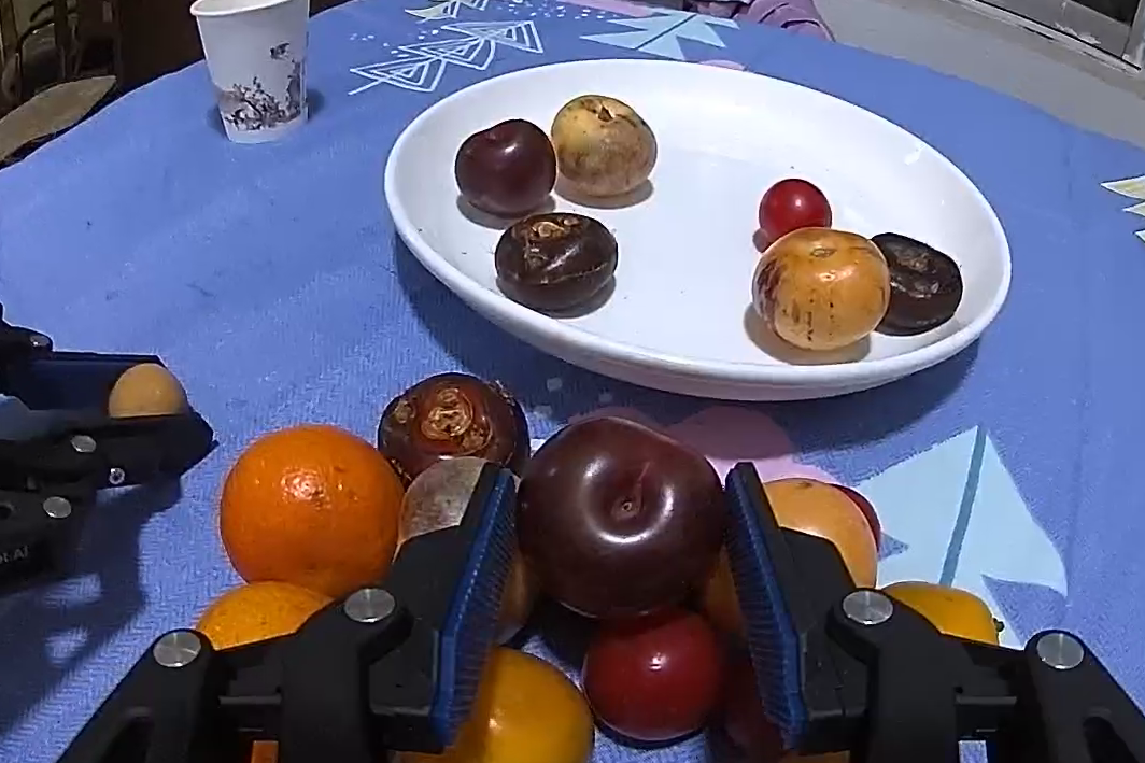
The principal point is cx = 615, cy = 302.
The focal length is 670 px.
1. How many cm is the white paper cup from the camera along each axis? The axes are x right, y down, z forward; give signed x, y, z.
(-19.2, -14.9, 28.0)
